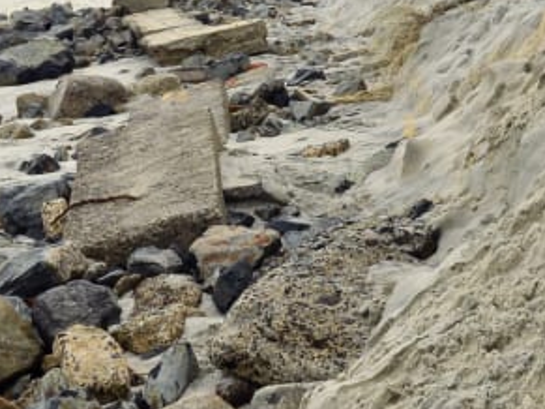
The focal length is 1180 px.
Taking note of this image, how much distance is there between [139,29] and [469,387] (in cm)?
1105

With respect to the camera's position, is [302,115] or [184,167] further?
[302,115]

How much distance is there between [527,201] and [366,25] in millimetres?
8858

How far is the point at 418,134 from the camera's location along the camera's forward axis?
6.82 m

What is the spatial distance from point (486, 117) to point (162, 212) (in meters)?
1.67

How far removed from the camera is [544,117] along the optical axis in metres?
4.98

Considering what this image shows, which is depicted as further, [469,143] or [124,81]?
[124,81]

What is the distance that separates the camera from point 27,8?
763 inches

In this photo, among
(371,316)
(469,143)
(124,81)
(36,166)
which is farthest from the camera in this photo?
(124,81)

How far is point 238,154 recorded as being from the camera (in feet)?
23.2

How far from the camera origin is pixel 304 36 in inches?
509

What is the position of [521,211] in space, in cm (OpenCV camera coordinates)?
(75, 2, 380)

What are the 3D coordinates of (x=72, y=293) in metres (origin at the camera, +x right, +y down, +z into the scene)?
(-0.87, 0.39, 5.06)

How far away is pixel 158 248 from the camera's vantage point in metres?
5.81

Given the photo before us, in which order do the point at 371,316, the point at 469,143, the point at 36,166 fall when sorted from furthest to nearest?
the point at 36,166
the point at 469,143
the point at 371,316

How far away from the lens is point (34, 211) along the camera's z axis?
6.71 m

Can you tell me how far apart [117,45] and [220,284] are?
8339mm

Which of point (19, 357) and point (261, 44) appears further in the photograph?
point (261, 44)

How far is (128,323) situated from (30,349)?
17.6 inches

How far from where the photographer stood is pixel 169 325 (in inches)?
195

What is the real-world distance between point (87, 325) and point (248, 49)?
715 cm

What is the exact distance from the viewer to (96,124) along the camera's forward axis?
9.49 m

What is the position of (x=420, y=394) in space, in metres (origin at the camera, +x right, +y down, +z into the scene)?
(0.37, 0.48, 3.06)
